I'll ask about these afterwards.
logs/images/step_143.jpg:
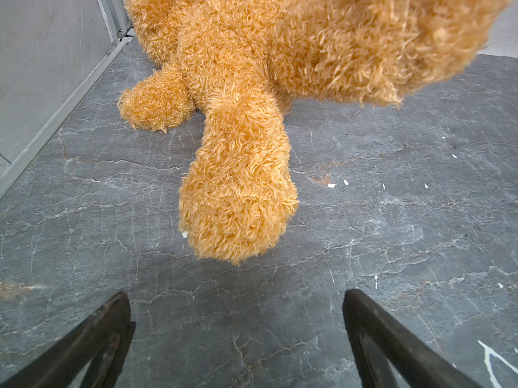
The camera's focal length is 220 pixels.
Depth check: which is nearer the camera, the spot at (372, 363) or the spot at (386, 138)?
The spot at (372, 363) is closest.
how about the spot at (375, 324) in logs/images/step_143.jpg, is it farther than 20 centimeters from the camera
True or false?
false
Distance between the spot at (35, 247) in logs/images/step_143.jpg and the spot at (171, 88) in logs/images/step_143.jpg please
That's roughly 15.7 centimeters.
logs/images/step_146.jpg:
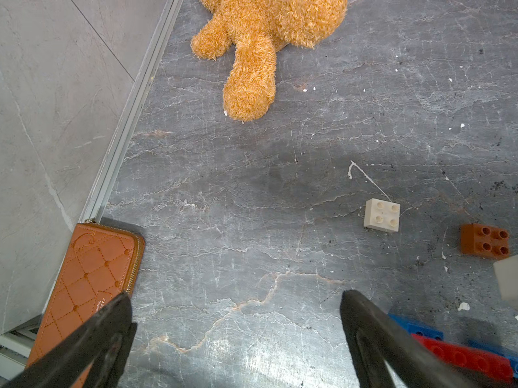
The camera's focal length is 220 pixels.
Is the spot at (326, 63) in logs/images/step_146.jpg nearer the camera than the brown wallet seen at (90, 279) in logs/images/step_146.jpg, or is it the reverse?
The brown wallet seen at (90, 279) in logs/images/step_146.jpg is the nearer one.
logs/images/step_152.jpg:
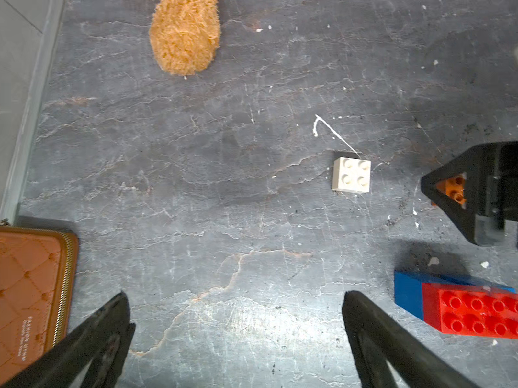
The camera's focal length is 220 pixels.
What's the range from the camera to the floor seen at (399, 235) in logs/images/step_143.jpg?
Maybe 18.1 centimeters.
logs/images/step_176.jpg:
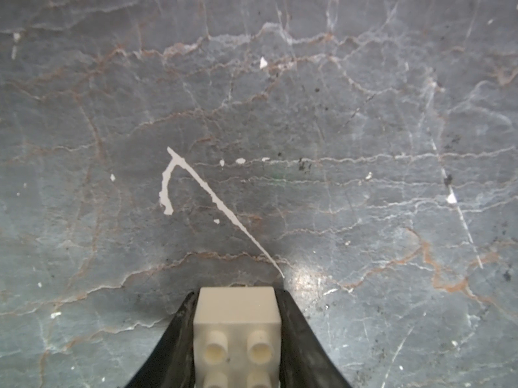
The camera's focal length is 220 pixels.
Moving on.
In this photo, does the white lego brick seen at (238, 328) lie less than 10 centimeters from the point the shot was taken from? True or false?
true
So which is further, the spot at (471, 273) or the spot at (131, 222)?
The spot at (471, 273), it's more distant.
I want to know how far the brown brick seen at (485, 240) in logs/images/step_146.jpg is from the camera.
Approximately 26.8 centimeters.
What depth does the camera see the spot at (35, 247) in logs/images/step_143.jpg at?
Around 13.9 centimeters.
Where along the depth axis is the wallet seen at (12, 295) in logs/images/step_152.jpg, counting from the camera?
Looks like 20.0 centimeters.
